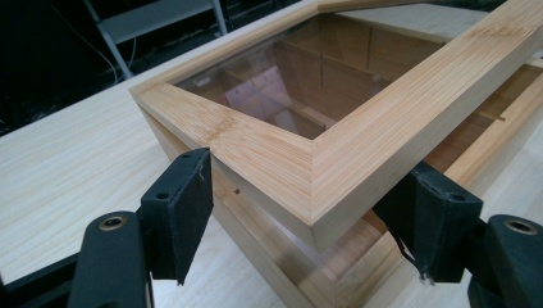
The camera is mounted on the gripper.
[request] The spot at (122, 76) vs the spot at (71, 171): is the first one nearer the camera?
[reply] no
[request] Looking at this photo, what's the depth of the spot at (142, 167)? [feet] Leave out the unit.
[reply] 1.0
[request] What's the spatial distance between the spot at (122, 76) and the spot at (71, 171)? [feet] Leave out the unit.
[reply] 6.6
